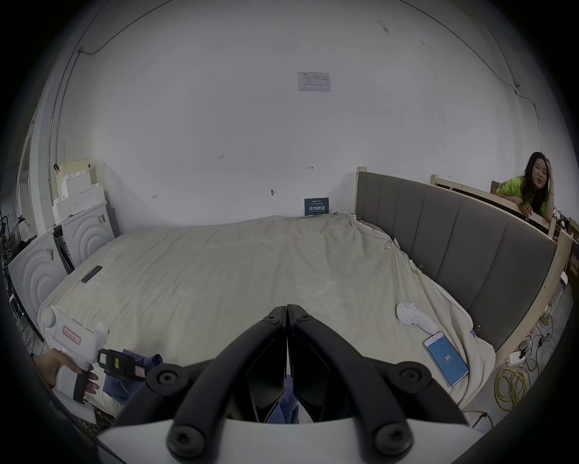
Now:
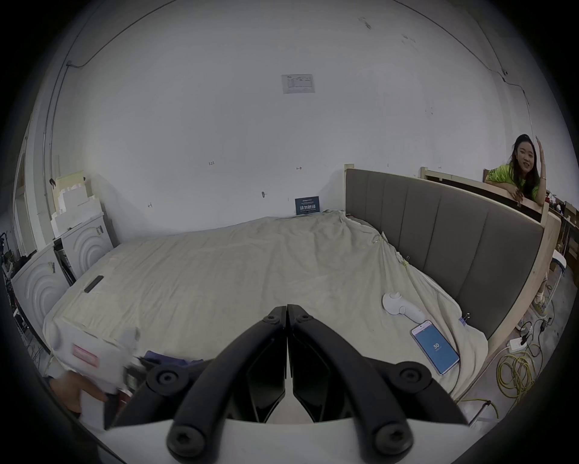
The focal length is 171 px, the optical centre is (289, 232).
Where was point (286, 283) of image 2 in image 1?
[296, 287]
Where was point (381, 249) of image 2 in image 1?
[393, 256]
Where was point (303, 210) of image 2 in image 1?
[312, 210]
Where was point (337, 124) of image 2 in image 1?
[352, 126]
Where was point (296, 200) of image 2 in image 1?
[305, 200]
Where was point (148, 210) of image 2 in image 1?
[152, 201]
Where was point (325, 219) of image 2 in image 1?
[335, 221]
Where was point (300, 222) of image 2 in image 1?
[309, 223]
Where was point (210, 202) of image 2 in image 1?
[217, 197]
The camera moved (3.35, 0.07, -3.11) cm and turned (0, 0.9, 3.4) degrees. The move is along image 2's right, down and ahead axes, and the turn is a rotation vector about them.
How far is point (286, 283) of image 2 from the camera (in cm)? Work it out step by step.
Same point in image 1: (296, 287)
Lens distortion: small
Corrected for the turn = (296, 287) rotated by (0, -0.9, -3.4) degrees = (297, 287)
Disparity in x = 297 − 286 = 11 px
Pixels from centre = 297 − 289 = 8 px
Depth = (focal length × move right − pixels from centre × move ahead) ÷ disparity = (171 × 3.35 − 8 × (-3.11)) ÷ 11 = (572.85 − (-24.88)) ÷ 11 = 597.73 ÷ 11 = 54.3 cm
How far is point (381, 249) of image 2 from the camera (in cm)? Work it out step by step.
Same point in image 1: (393, 256)
Lens distortion: too large to triangulate
Depth ≈ 62.5 cm
